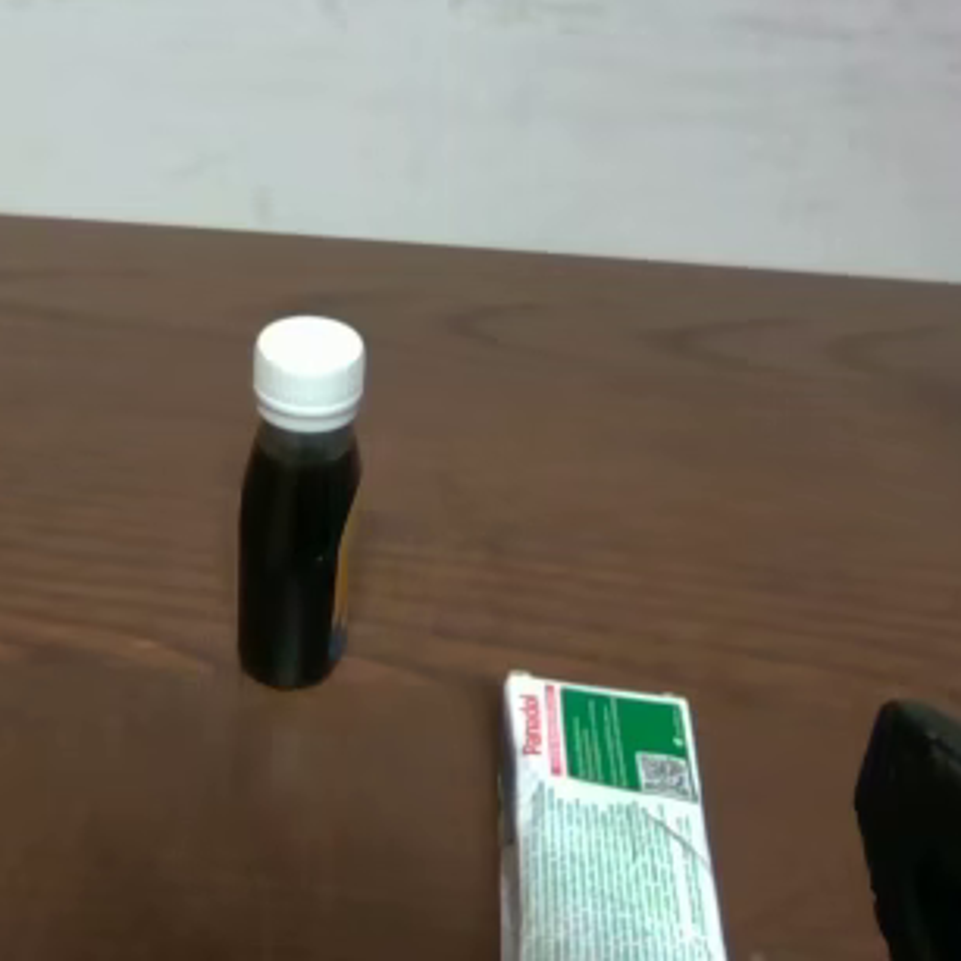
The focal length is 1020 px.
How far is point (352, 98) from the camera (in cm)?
57.9
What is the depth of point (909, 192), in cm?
59.4
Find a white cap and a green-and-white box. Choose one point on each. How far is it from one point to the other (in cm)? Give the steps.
White cap: pixel (308, 349), depth ~ 27.1 cm
Green-and-white box: pixel (608, 884), depth ~ 23.3 cm
Difference in the image plane ~ 14.4 cm
Depth difference = 27.1 - 23.3 = 3.8 cm
Distance = sqrt(difference in the image plane**2 + depth difference**2) = sqrt(14.4**2 + 3.8**2) = 14.9 cm
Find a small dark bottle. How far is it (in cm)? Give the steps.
Position in the image: (302, 480)
Opposite edges: (242, 497), (351, 507)
Size in pixels = sqrt((351 - 242)**2 + (507 - 497)**2) = 109 px
Actual size ~ 3.1 cm
Distance from the camera = focal length * actual size / size in pixels = 1020 * 3.1 / 109 = 29.0 cm
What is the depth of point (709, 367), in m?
0.513
